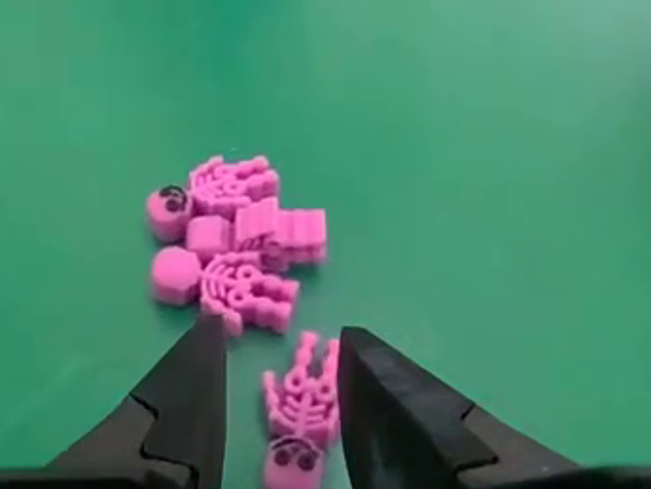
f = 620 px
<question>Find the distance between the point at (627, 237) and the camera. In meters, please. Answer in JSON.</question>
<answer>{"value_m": 0.179}</answer>
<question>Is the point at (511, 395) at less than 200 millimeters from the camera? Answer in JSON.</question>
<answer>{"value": true}</answer>
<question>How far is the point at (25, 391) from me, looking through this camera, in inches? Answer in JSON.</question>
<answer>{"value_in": 5.1}</answer>
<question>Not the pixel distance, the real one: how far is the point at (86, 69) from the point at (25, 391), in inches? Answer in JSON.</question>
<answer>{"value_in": 4.3}</answer>
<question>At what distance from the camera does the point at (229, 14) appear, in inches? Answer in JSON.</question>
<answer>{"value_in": 8.5}</answer>
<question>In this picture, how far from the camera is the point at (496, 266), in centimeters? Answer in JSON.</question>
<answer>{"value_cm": 16.7}</answer>
